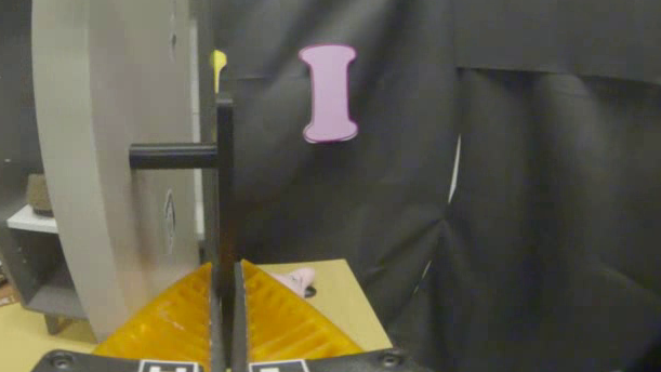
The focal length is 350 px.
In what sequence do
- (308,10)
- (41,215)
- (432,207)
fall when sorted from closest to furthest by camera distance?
(41,215) < (308,10) < (432,207)

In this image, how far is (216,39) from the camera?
0.825 meters

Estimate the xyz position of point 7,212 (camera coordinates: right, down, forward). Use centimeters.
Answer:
(-56.1, 9.0, 42.6)

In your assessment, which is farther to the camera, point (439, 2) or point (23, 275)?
point (439, 2)

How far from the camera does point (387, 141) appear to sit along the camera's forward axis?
3.436ft

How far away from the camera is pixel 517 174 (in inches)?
33.83

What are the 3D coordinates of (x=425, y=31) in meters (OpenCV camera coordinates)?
(0.324, -0.505, 0.942)

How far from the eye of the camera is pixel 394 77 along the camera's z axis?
0.982 metres

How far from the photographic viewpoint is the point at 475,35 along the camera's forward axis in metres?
0.868

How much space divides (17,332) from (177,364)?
2.739ft

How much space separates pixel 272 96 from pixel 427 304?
41.03 inches

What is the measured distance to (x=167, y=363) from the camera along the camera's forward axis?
0.214ft

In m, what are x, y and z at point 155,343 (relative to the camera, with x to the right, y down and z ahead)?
(-0.043, 0.053, 0.079)

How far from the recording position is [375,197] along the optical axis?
3.646 feet

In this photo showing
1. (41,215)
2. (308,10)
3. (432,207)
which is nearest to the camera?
(41,215)

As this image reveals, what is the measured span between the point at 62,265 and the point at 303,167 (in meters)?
0.717

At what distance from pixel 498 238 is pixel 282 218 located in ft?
2.214

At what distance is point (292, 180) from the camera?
102.8 cm

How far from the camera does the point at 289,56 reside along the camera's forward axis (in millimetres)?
895

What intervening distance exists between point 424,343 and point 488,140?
916 millimetres

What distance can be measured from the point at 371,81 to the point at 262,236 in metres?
0.630

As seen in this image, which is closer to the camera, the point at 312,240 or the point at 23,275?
the point at 23,275
